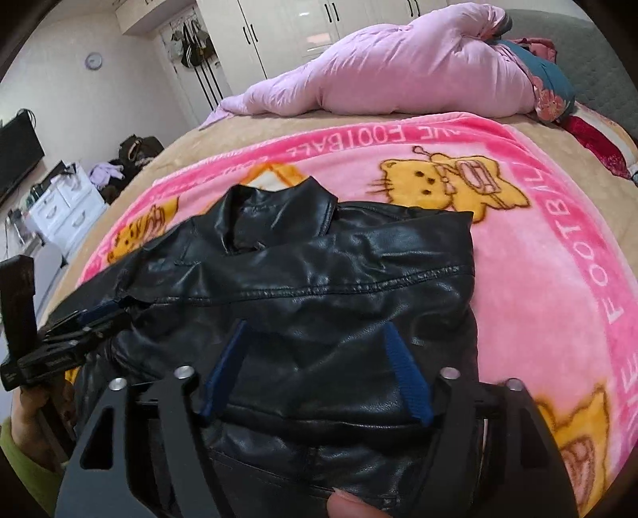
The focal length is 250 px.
depth at the point at x=296, y=395:
149 mm
the point at x=363, y=368 depth value:
147 mm
the point at x=364, y=333 camera depth:
165 mm
closer to viewer the point at x=507, y=368 vs the point at x=238, y=273:
The point at x=507, y=368
